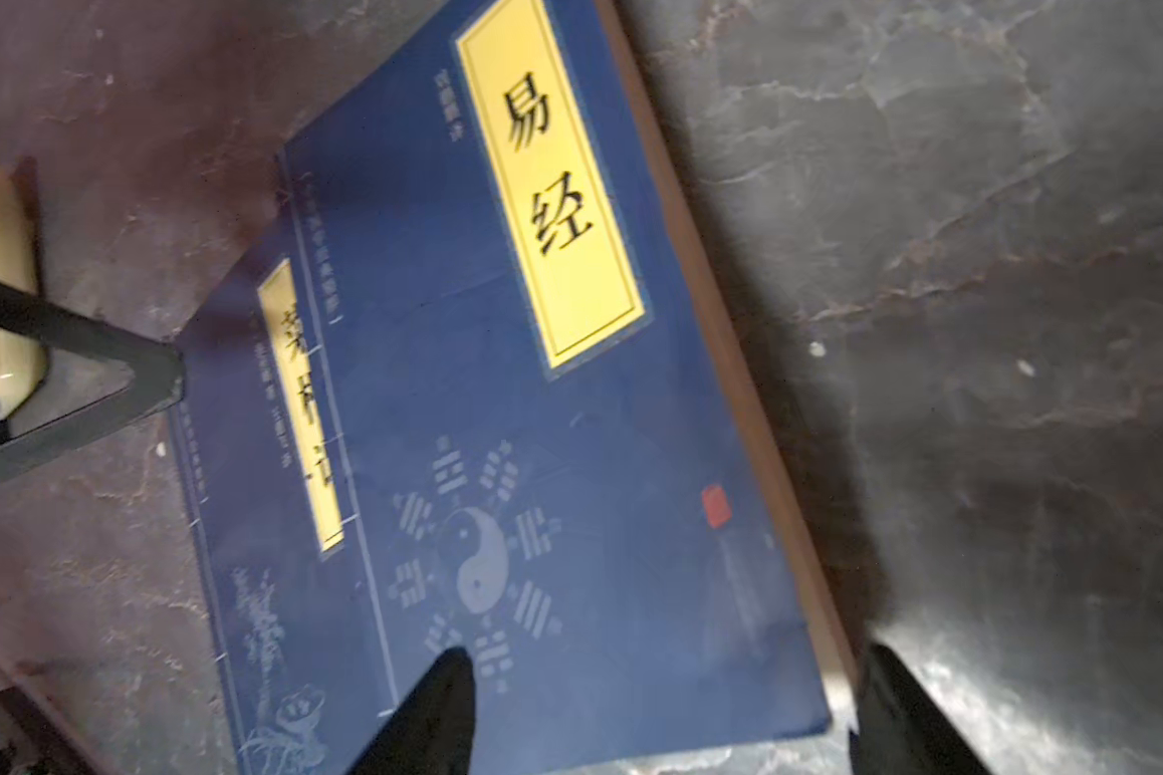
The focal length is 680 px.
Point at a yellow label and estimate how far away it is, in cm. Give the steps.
Location: (582, 287)
Opposite edges: (492, 5), (598, 343)
Apparent span = √((598 - 492)² + (343 - 5)²) = 354 px
Actual span ≈ 9.1 cm
Depth = focal length · actual span / apparent span = 680 · 9.1 / 354 = 17.5 cm
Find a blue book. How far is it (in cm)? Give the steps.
Location: (481, 459)
Opposite edges: (390, 59), (556, 769)
Apparent span = √((556 - 390)² + (769 - 59)²) = 729 px
Actual span ≈ 18.4 cm
Depth = focal length · actual span / apparent span = 680 · 18.4 / 729 = 17.2 cm
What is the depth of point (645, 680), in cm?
14.2
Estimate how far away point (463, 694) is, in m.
0.091
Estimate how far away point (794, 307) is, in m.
0.146
